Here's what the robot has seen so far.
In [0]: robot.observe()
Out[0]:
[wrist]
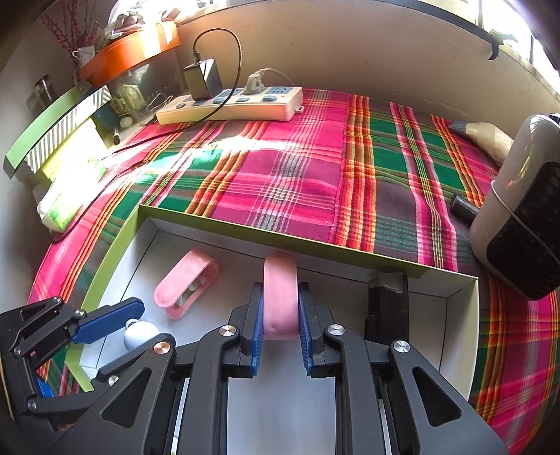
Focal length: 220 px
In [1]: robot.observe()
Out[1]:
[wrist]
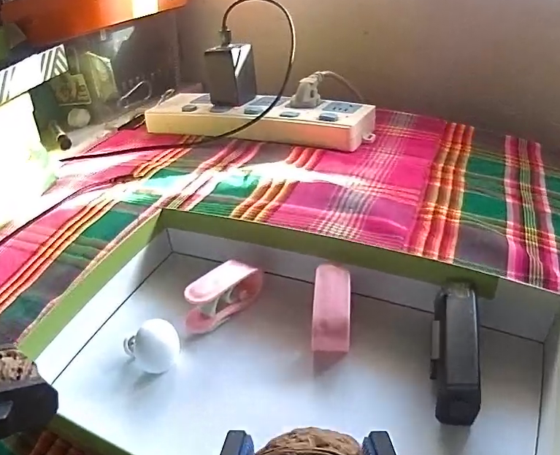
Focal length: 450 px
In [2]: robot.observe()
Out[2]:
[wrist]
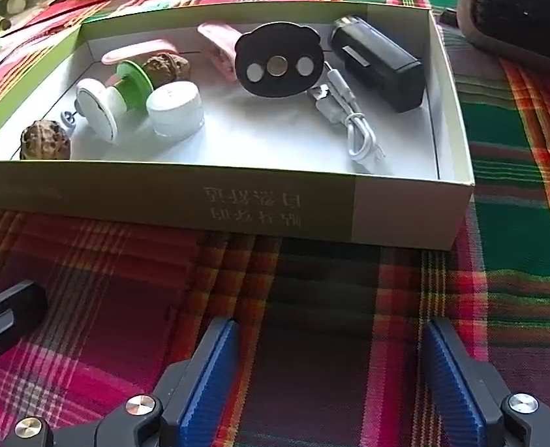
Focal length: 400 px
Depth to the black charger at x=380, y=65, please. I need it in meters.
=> 0.177
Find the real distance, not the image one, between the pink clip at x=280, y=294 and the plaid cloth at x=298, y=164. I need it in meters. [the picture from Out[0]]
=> 0.132
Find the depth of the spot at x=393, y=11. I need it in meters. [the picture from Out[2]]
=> 0.201
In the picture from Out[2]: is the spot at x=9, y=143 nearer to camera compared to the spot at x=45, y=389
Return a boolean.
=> false
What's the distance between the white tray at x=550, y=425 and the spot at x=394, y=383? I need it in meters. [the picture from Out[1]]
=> 0.076
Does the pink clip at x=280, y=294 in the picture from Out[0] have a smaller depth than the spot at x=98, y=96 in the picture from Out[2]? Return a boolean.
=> true
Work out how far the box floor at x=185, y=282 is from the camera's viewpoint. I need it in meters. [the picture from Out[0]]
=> 0.117
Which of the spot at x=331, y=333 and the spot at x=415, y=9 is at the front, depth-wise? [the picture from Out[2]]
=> spot at x=331, y=333
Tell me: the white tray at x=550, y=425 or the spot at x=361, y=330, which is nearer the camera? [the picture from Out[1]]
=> white tray at x=550, y=425
